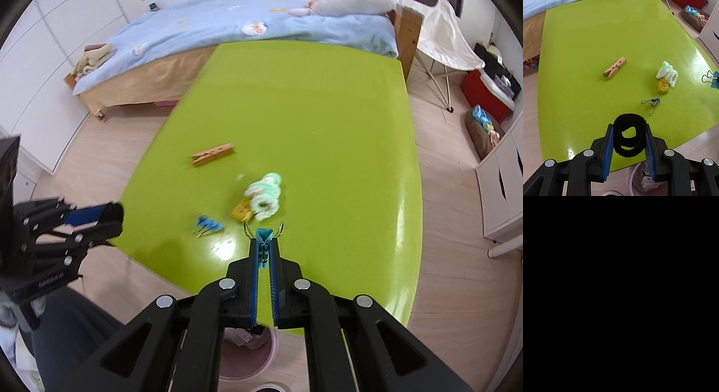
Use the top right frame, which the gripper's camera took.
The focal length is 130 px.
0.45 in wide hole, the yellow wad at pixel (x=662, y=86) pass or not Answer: No
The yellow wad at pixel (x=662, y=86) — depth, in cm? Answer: 23.7 cm, roughly.
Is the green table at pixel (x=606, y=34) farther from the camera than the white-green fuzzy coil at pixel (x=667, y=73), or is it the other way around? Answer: I'd go with the green table.
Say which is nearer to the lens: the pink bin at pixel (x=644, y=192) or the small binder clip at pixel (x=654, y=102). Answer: The small binder clip is nearer the lens.
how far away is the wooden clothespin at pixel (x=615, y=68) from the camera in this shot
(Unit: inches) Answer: It's about 9.7 in away.
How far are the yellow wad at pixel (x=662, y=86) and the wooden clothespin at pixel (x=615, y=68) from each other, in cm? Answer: About 9.7 cm.
